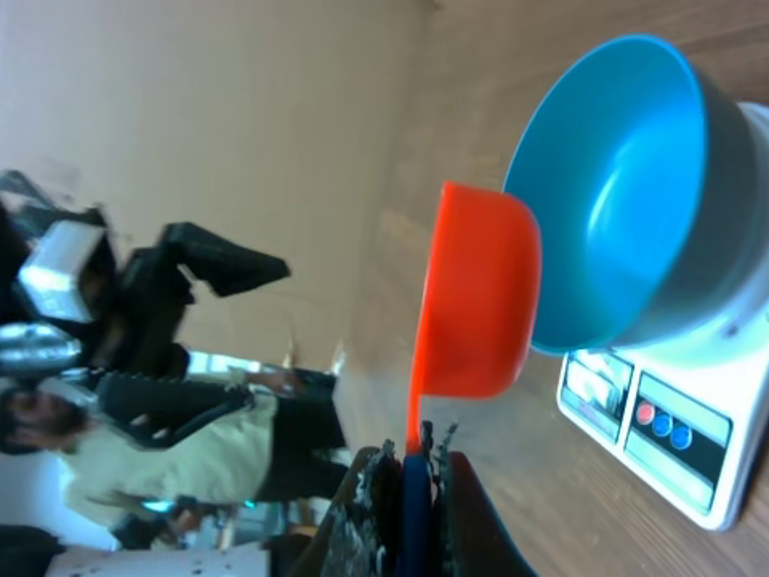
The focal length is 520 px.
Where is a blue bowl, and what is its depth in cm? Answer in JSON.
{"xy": [632, 169], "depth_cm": 32.6}
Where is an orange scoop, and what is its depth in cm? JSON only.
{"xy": [478, 306], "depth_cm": 12.2}
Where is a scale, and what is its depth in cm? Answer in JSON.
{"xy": [670, 398], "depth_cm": 29.3}
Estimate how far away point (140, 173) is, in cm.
90.1
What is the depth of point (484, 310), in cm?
12.2
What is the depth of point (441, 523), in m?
0.07
